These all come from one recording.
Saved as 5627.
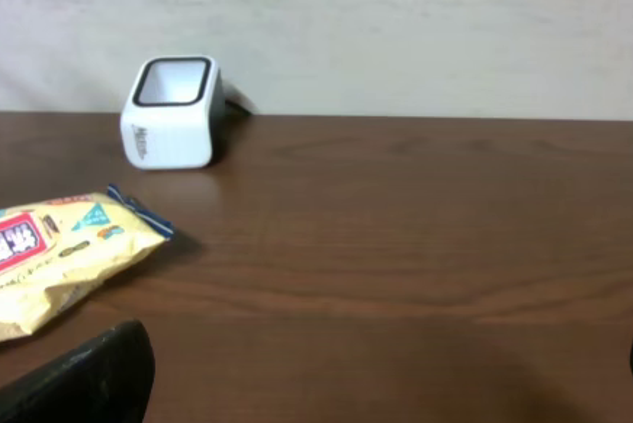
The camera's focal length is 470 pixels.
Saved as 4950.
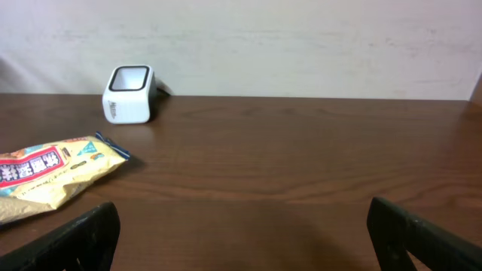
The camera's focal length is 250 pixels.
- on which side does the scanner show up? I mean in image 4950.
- left
